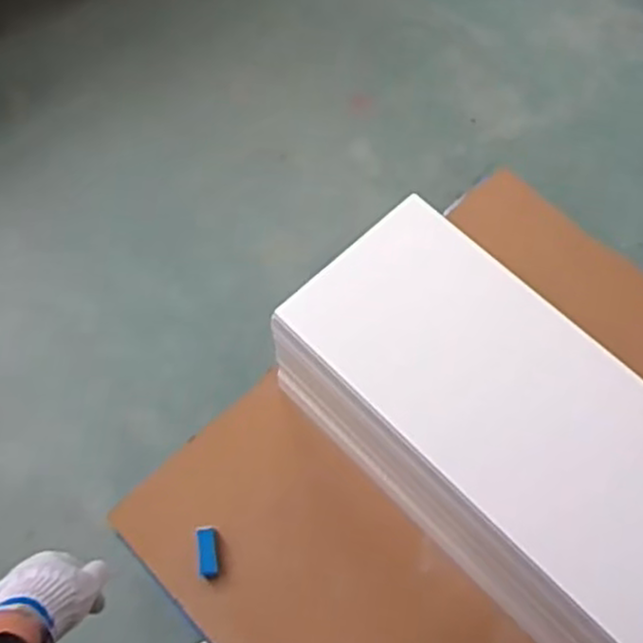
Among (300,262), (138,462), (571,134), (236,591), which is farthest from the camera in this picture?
(571,134)

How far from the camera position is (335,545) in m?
1.239

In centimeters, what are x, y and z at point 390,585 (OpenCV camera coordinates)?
(10.8, 40.7, 121.6)

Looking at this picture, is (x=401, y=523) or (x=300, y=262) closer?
(x=401, y=523)

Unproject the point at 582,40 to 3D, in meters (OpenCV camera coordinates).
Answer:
(0.710, -0.766, 1.971)

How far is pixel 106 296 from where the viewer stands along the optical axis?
1.555m

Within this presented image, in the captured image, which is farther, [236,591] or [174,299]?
[174,299]

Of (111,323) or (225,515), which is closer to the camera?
(225,515)

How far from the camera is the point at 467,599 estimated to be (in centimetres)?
119.4

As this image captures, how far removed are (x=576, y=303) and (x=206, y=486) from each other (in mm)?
746

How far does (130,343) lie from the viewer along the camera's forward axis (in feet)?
5.021

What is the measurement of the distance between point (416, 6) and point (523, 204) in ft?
2.593

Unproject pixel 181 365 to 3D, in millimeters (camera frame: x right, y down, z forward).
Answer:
(-275, 82, 1521)

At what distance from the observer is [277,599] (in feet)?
3.967

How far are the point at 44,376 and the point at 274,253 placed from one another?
20.50 inches

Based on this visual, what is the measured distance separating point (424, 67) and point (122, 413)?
42.26 inches

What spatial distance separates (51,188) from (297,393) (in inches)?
30.83

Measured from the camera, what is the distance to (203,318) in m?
1.549

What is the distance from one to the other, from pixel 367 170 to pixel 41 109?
77.4 cm

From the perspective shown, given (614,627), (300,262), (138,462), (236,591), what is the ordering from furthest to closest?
1. (300,262)
2. (138,462)
3. (236,591)
4. (614,627)

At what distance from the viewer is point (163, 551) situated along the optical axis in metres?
1.209

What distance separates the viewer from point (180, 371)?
1.518m

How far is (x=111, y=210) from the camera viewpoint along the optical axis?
1609mm
